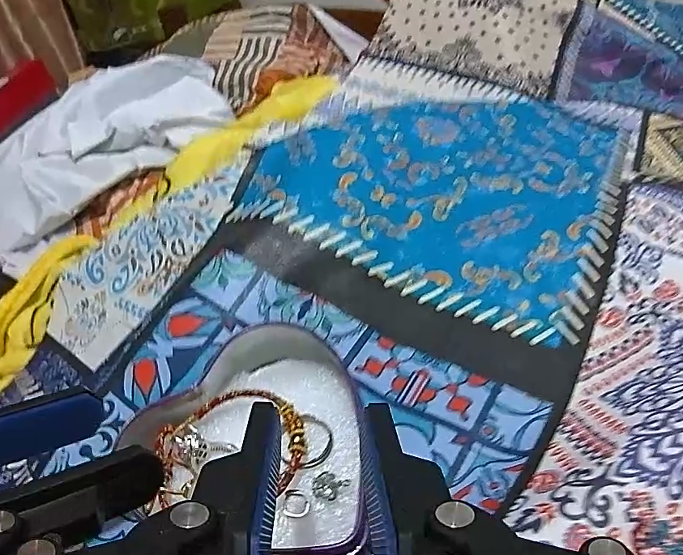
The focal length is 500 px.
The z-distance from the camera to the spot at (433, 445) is 19.3cm.
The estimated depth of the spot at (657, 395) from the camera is 16.5cm.
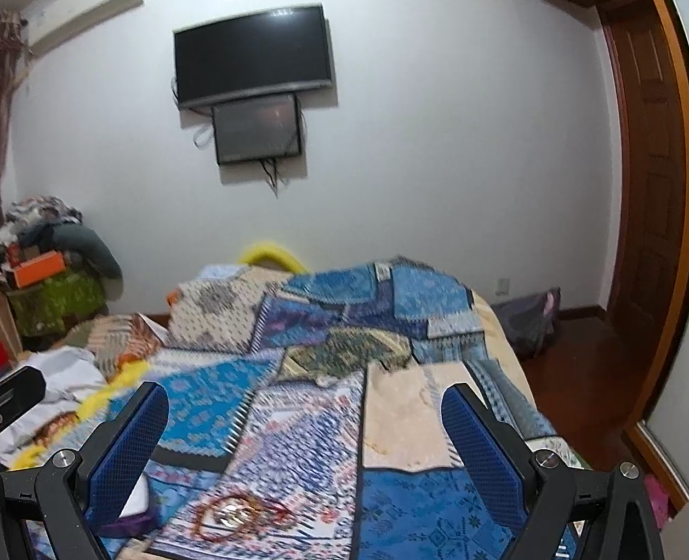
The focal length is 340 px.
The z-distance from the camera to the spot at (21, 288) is 108.3cm.
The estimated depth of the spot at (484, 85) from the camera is 139.1cm.
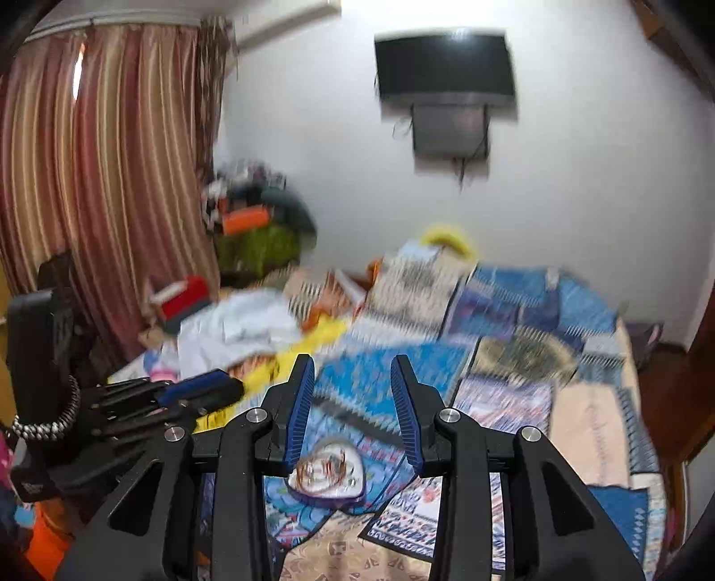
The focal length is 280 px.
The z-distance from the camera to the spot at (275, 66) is 140.0cm.
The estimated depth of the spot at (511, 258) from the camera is 134.9cm.
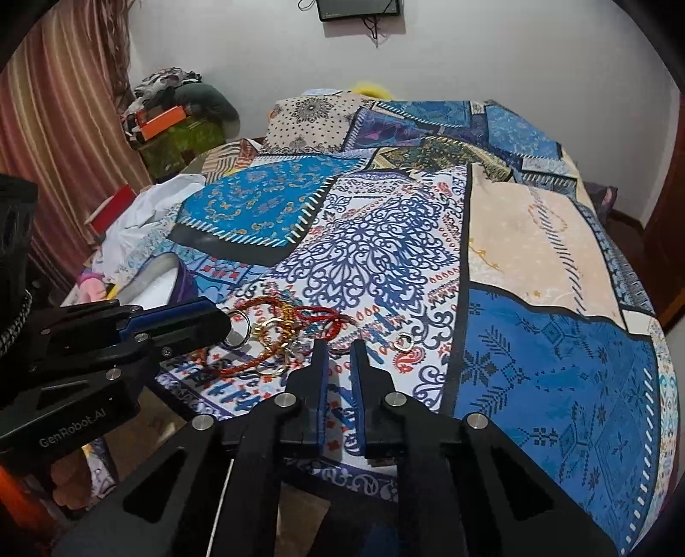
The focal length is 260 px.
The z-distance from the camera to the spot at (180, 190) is 81.9cm.
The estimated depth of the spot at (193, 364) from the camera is 13.5cm.
